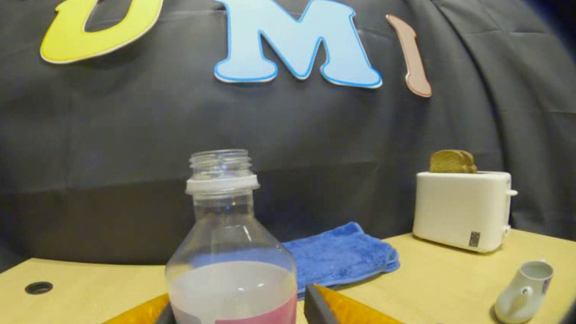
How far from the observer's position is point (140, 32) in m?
0.39

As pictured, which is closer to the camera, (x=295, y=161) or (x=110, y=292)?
(x=110, y=292)

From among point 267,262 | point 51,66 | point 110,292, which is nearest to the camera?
point 267,262

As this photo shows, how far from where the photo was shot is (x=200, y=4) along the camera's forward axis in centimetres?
43.0

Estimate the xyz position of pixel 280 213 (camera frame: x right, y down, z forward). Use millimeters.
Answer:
(-12, 113, 463)

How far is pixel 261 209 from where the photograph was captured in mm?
450

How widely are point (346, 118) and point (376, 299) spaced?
391mm

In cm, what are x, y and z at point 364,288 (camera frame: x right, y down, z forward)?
(12.9, 21.3, 32.0)

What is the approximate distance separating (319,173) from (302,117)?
12.7cm

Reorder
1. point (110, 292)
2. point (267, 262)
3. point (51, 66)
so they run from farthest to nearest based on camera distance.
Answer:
point (51, 66), point (110, 292), point (267, 262)

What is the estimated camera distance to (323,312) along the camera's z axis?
0.325 ft

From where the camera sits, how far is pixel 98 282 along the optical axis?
28.1 cm

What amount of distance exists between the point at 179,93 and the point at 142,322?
425 mm

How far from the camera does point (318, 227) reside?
49.1 cm

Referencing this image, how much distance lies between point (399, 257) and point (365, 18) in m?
0.70

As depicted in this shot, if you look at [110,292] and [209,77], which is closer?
[110,292]

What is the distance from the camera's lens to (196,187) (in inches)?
3.79

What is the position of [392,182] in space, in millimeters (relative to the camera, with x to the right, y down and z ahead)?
(255, 48, 552)

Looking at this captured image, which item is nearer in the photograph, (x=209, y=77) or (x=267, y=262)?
(x=267, y=262)

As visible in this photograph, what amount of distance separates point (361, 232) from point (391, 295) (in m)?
0.21

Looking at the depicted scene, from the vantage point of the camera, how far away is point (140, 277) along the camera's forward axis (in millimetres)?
333

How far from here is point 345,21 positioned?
1.763 feet

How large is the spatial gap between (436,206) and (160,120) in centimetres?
60.0
